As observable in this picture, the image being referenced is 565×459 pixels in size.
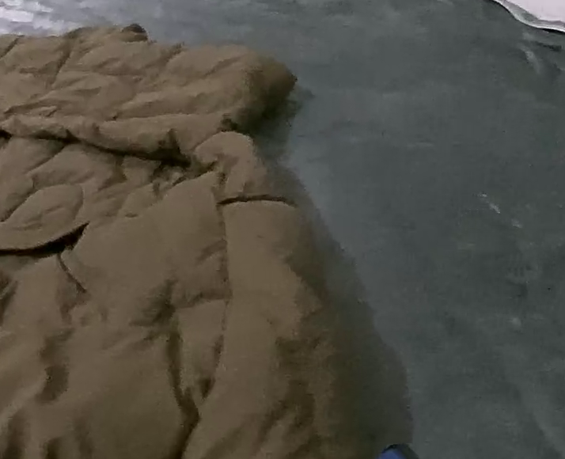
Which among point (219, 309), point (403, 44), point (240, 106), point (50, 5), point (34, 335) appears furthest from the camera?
point (50, 5)

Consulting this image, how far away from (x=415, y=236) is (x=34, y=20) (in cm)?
84.6

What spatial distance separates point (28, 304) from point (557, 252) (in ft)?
1.17

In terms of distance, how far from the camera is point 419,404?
228 mm

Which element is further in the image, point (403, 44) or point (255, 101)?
point (403, 44)

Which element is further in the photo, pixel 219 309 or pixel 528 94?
pixel 528 94

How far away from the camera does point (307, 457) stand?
0.14 meters

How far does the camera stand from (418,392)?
0.23 m

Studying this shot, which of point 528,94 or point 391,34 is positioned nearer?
point 528,94

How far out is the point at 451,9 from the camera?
2.729 ft

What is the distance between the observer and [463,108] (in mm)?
500

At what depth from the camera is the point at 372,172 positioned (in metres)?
0.38

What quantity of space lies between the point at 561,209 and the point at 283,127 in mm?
257

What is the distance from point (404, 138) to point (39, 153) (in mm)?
322

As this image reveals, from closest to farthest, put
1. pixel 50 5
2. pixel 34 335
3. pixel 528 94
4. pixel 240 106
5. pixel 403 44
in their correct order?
pixel 34 335 → pixel 240 106 → pixel 528 94 → pixel 403 44 → pixel 50 5

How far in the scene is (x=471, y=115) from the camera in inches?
19.32

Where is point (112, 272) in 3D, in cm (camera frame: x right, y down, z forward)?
(-7.9, 1.9, 21.8)

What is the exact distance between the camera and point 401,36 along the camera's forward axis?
2.238 ft

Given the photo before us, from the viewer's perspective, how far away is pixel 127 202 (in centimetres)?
30.4

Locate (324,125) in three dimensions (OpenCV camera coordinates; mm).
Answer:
(41, -95, 440)

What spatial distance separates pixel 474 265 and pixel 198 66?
299mm

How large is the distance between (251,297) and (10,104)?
0.39 metres

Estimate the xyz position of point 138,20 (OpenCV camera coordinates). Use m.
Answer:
(-0.217, -0.353, 0.729)
